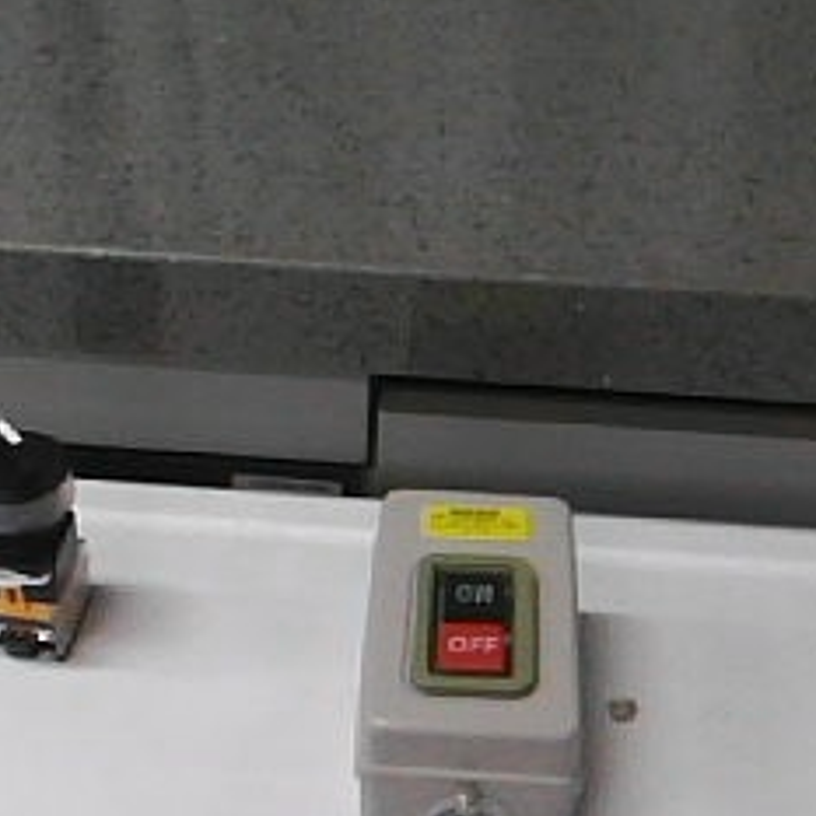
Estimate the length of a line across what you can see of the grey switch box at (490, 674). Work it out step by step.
Physical size ≈ 5.6 cm
Edge pixels: (362, 674), (576, 674)
Size in the image = 576 − 362 = 214 px
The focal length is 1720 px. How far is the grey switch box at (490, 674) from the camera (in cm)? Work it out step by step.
Distance = focal length × physical size ÷ size in the image = 1720 × 5.6 ÷ 214 = 45.0 cm
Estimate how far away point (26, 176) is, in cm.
57.9
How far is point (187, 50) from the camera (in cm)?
65.7
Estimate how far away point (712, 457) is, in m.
0.57
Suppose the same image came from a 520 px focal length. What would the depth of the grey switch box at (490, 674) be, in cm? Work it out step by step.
Distance = focal length × physical size ÷ size in the image = 520 × 5.6 ÷ 214 = 13.6 cm
